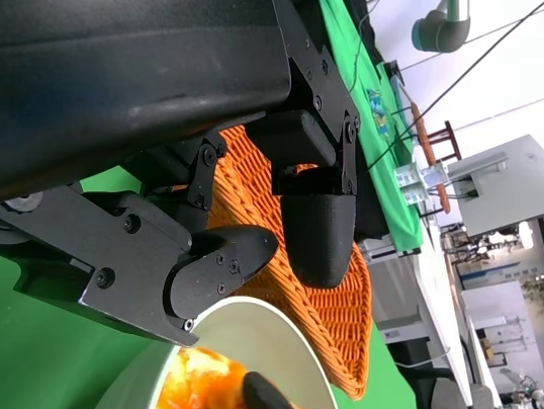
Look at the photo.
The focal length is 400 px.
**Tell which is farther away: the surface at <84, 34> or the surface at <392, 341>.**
The surface at <392, 341>

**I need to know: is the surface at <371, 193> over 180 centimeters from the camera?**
No

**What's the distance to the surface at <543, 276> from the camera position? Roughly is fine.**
496 centimeters

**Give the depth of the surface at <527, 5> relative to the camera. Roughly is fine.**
164 centimeters

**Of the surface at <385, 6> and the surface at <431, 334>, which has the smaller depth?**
The surface at <431, 334>

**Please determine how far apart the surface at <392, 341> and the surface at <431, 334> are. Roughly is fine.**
13 centimeters

